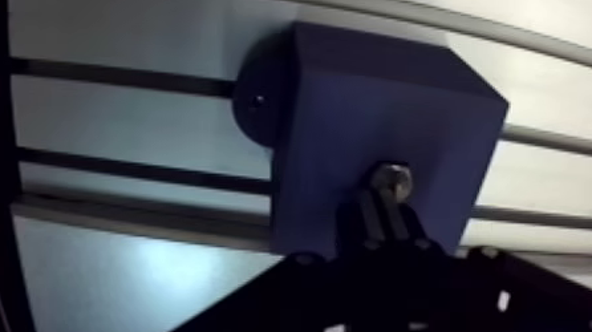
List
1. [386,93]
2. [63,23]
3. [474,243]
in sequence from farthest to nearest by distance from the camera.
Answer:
[474,243] → [63,23] → [386,93]

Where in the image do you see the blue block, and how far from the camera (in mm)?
[373,105], 165 mm

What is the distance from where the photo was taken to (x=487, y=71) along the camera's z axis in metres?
0.233

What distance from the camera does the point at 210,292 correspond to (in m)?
0.277

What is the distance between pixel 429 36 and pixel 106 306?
0.761 ft

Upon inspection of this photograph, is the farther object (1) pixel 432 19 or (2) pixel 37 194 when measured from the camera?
(2) pixel 37 194

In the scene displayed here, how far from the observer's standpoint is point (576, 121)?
24.8cm

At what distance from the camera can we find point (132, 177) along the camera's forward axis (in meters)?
0.256

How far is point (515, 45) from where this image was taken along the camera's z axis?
23.0 centimetres

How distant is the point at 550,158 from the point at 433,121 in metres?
0.131

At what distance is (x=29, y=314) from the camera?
0.300 meters

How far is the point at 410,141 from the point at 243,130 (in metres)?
0.086

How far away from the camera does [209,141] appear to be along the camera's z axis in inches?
9.70

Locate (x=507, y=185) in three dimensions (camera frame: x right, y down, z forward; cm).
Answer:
(11.7, 1.1, 26.5)

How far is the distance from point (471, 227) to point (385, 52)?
0.133m

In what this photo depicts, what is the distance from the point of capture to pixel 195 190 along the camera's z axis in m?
0.260

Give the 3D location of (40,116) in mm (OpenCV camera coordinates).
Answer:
(-129, -25, 235)

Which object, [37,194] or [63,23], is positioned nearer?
[63,23]
